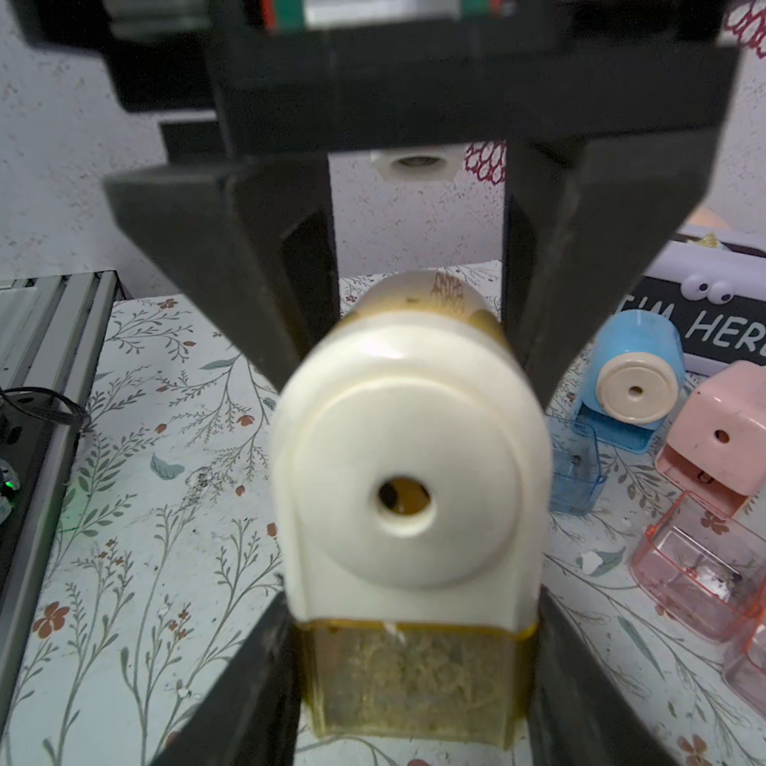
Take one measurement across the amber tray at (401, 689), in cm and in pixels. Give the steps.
Actual size ≈ 4.4 cm
Edges: (305, 682), (529, 685)
Apparent size = √((529 - 305)² + (685 - 682)²) = 224 px
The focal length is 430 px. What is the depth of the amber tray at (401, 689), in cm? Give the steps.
Distance from the camera = focal length · actual size / apparent size = 430 · 4.4 / 224 = 8.4 cm
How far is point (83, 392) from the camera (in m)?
0.33
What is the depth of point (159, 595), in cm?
21.7
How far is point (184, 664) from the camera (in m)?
0.20
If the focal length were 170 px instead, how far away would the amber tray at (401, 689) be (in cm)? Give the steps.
Distance from the camera = focal length · actual size / apparent size = 170 · 4.4 / 224 = 3.3 cm
